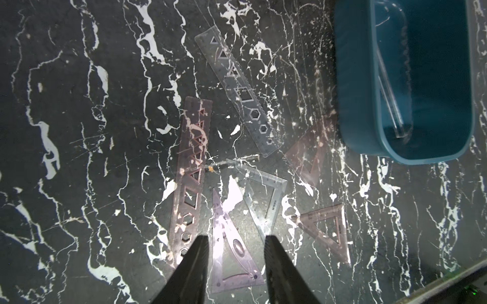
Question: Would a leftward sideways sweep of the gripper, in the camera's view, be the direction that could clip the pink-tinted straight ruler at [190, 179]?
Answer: yes

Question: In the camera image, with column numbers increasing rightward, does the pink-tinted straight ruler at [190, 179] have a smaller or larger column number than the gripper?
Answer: smaller

